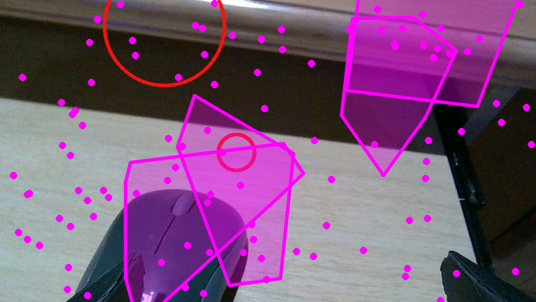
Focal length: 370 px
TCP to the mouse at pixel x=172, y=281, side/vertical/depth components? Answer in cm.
Move the gripper 4 cm left, 3 cm down and 2 cm forward.
